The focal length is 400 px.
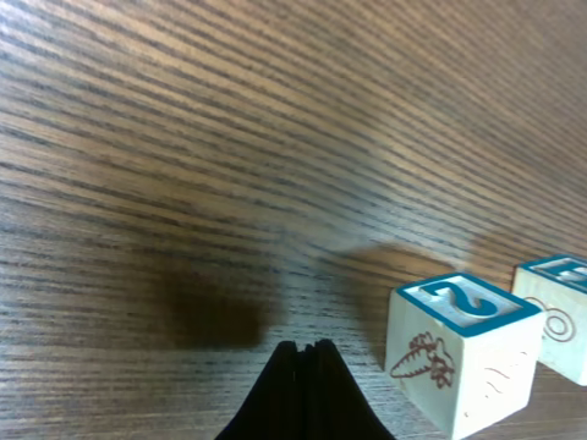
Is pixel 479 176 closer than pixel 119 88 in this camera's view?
No

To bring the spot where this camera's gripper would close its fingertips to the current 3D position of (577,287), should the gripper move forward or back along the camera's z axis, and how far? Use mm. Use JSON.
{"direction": "forward", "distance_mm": 25}

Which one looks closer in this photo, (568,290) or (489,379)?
(489,379)

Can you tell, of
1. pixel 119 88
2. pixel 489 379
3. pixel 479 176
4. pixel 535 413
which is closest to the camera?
pixel 119 88

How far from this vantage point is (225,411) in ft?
0.340

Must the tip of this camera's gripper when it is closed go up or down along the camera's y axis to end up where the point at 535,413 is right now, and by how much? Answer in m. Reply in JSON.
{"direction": "down", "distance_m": 0.054}

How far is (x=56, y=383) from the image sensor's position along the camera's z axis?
85 mm

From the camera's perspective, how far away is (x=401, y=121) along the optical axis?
102mm

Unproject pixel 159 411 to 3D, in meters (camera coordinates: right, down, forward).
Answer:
(-0.032, 0.046, 0.096)

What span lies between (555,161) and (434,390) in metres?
0.089

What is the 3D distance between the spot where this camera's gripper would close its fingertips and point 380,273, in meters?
0.034

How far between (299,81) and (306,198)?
0.089 feet

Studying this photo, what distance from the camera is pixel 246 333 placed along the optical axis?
10.0 cm

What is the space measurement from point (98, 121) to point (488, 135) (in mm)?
103

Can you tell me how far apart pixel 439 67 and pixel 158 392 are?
107 millimetres

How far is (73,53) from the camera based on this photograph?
71 mm

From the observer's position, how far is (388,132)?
10.1 cm

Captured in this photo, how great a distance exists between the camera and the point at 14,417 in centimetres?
8.3

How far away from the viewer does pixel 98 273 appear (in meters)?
0.082

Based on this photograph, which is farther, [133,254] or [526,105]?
[526,105]

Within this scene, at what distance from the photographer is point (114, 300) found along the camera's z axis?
0.278 feet

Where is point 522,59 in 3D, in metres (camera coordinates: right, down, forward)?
(0.068, -0.048, 0.114)

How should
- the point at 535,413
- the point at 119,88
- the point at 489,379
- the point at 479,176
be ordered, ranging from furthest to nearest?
1. the point at 535,413
2. the point at 479,176
3. the point at 489,379
4. the point at 119,88

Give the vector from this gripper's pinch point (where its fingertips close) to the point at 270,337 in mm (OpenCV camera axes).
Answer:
(-9, -3, 8)

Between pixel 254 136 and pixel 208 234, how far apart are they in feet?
0.079

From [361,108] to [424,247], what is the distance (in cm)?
4.7

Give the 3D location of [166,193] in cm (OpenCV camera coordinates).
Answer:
(-2.6, -0.5, 8.3)
